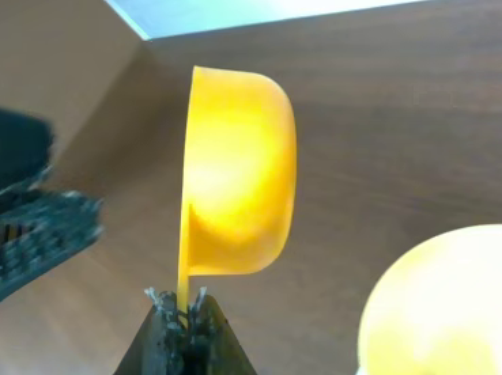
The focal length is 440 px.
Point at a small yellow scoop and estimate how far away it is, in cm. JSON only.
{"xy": [240, 148], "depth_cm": 10.2}
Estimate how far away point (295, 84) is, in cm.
53.7
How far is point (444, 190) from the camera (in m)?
0.338
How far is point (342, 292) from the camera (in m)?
0.340
